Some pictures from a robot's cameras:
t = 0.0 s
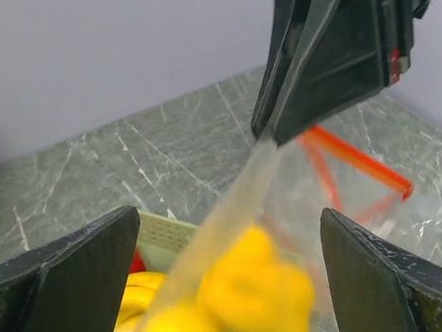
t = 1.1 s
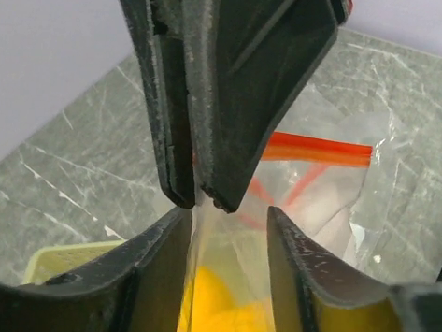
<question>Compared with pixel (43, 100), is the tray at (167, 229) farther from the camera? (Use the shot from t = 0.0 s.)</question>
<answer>no</answer>
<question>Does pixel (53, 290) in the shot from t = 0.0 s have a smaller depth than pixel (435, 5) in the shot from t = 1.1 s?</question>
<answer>yes</answer>
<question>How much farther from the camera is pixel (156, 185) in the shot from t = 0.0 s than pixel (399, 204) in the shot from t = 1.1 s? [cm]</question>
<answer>17.9 centimeters</answer>
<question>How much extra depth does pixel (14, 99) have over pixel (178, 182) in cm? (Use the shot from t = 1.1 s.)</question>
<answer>~55.5 centimeters</answer>
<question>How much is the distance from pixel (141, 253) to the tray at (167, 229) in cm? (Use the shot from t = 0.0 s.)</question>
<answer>~7.6 centimeters</answer>
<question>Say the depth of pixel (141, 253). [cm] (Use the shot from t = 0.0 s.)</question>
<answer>~58.7 centimeters</answer>
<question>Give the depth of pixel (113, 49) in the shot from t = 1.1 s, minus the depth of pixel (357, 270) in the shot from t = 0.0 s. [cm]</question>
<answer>68.7 centimeters</answer>
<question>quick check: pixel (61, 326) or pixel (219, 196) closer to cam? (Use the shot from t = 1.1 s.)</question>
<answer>pixel (61, 326)</answer>
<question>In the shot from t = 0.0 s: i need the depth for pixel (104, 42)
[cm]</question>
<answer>~68.5 centimeters</answer>
